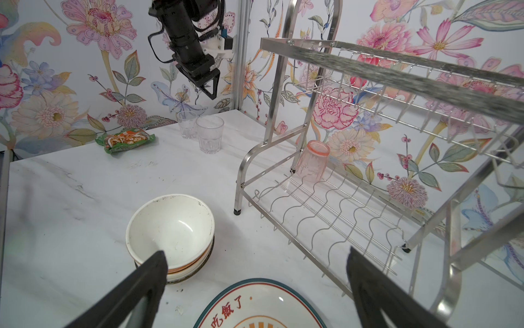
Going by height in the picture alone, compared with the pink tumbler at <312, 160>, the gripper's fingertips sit lower.
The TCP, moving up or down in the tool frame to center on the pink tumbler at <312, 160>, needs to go 12.2 cm down.
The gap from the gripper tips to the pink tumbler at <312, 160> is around 37.6 cm.
